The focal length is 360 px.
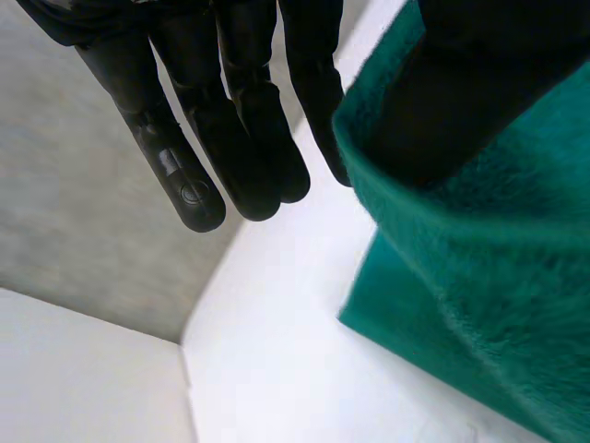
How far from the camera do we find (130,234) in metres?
0.66

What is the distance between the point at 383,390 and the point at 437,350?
5.7cm

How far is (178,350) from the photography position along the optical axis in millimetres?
701

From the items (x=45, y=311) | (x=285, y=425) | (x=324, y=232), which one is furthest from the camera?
(x=45, y=311)

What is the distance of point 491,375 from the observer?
234mm

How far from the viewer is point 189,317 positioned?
2.430ft

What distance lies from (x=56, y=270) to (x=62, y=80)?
1.042ft

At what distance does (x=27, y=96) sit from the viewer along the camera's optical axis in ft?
1.82

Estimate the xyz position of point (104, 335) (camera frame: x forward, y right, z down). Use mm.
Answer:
(623, -331, 192)

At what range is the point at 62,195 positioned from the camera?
0.60 meters

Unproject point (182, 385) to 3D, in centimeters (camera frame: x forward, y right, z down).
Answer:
(59.9, -18.9, 26.8)

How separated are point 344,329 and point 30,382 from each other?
0.40 metres

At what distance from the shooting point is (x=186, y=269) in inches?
28.26

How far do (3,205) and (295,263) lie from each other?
0.48 meters

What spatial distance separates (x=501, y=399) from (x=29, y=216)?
68.9 centimetres

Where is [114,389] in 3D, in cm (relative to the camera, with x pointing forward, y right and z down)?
(51.0, -25.7, 23.5)

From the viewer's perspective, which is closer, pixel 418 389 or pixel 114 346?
pixel 418 389

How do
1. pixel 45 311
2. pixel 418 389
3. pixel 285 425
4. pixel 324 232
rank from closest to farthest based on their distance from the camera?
pixel 418 389 → pixel 285 425 → pixel 324 232 → pixel 45 311

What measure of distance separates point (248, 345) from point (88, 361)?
0.25m

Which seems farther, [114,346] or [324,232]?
[114,346]

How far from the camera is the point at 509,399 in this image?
220mm

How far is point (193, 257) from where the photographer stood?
28.22 inches

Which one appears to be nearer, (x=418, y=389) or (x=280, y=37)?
(x=418, y=389)
